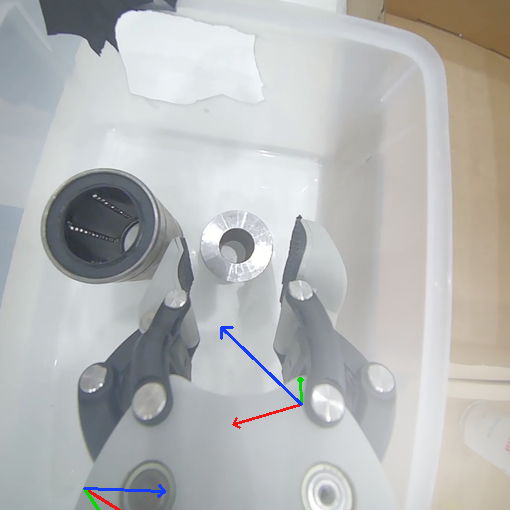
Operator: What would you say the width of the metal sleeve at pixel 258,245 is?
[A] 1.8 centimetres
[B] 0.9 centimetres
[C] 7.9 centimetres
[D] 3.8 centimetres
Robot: D
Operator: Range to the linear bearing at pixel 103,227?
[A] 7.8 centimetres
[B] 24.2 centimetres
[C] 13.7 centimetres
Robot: C
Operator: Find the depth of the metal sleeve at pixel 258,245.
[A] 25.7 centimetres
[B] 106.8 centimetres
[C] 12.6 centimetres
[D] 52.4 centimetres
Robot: C
